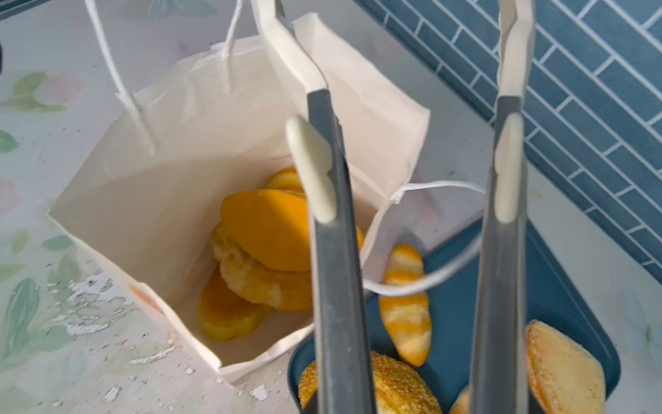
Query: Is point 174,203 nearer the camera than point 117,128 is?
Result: No
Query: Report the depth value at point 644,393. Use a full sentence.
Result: In camera coordinates, point 644,393 has a depth of 0.515 meters.
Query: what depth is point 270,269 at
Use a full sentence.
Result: Judging by eye, point 270,269 is 0.377 meters from the camera.
